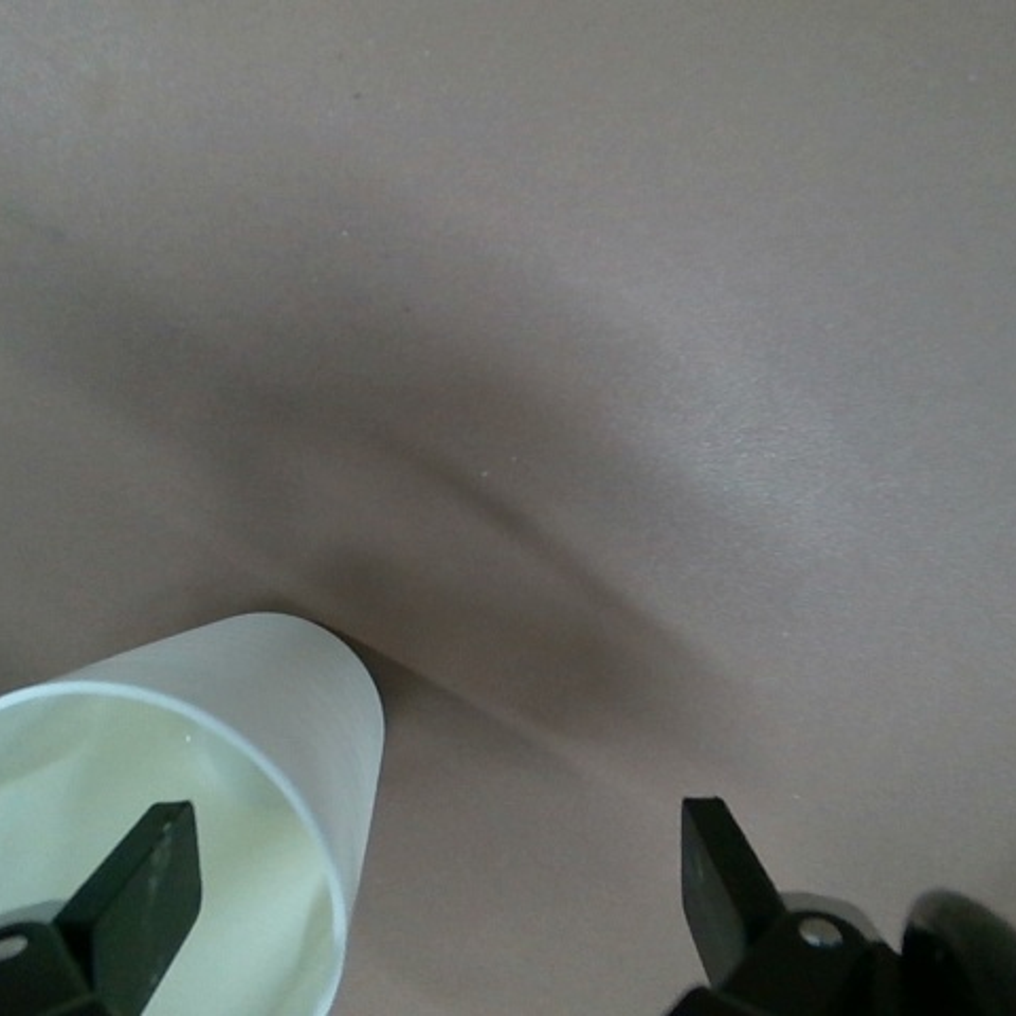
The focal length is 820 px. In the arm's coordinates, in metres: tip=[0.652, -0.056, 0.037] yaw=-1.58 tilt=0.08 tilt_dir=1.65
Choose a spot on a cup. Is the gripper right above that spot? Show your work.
Cup: pixel (248, 718)
Going straight down, the gripper lands at: (459, 736)
Offset right in the image ≈ -0.025 m
Offset up in the image ≈ 0.031 m
Image right, in the arm's axes = (cos(yaw), sin(yaw)) = (cos(-1.58), sin(-1.58)) = (-0.009, -1.000)
Image up, in the arm's axes = (-sin(yaw), cos(yaw)) = (1.000, -0.009)
Move = offset right · image right + offset up · image up = -0.025 · (-0.009, -1.000) + 0.031 · (1.000, -0.009) = (0.031, 0.025) m
New position = tip + move = (0.652, -0.056) + (0.031, 0.025) = (0.683, -0.031) m
Length of the move = √(0.031² + 0.025²) = 0.040 m
Lined up (within 0.02 m)? 0.040 ≥ 0.02, so no
